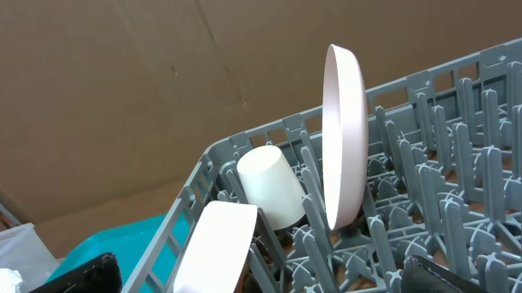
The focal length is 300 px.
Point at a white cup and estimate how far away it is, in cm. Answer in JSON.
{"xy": [271, 185], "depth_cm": 32.8}
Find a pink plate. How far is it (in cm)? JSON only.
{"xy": [344, 136], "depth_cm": 21.1}
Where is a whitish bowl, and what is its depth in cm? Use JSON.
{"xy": [215, 258], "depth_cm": 24.5}
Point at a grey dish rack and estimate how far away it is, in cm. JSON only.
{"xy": [444, 154], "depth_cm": 35.5}
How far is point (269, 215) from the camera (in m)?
0.340
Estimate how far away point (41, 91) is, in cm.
65.2
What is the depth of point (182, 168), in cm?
70.3
